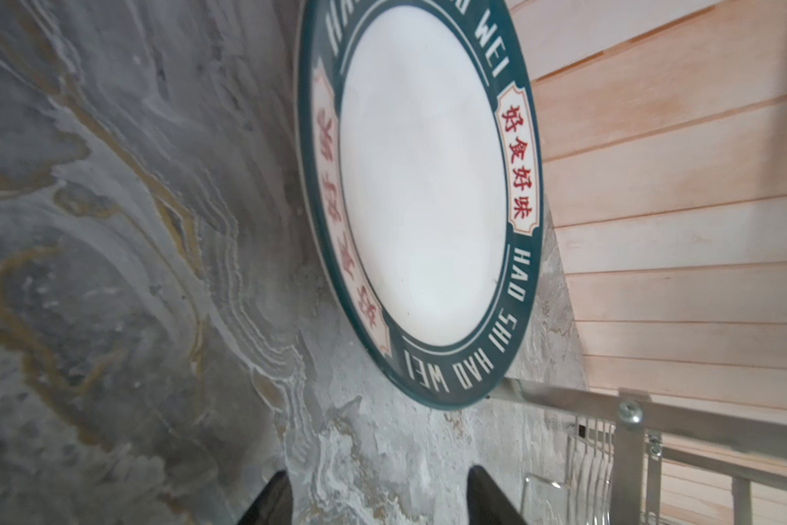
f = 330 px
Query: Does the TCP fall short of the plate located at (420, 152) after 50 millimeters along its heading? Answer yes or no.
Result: Yes.
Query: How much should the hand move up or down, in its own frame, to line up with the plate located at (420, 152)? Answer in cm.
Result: 7.2 up
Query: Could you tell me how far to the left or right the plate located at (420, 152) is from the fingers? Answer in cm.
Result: 1.9 to the right
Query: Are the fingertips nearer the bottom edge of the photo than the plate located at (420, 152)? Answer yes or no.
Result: Yes.
